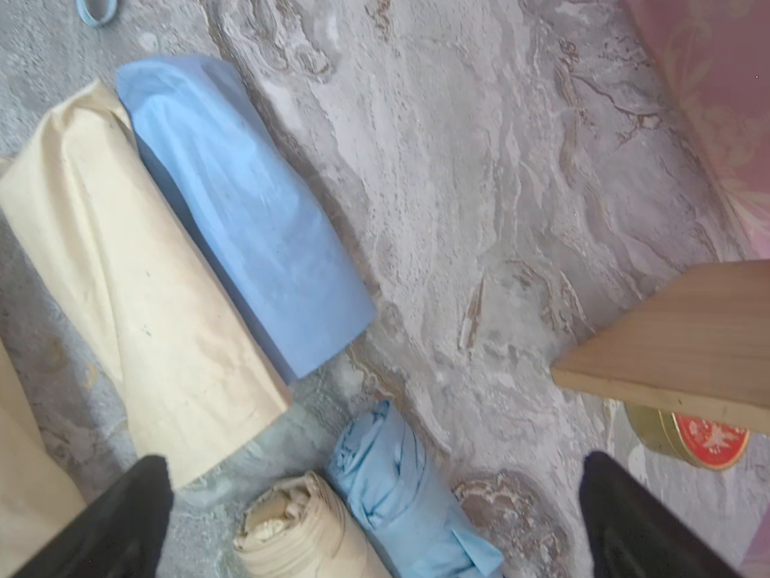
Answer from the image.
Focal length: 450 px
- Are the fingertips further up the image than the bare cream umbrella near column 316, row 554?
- Yep.
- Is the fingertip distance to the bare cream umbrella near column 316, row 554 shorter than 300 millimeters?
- yep
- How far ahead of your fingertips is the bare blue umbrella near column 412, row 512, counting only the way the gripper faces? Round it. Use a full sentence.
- To be level with the bare blue umbrella near column 412, row 512, the gripper must still advance 9 centimeters.
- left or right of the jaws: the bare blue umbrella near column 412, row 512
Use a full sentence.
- Compared with the jaws, the bare blue umbrella near column 412, row 512 is off to the right.
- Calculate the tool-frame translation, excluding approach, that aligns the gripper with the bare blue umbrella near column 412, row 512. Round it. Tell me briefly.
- You'd move 2 centimeters right and 14 centimeters down.
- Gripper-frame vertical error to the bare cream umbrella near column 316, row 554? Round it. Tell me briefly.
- It's 13 centimeters down.
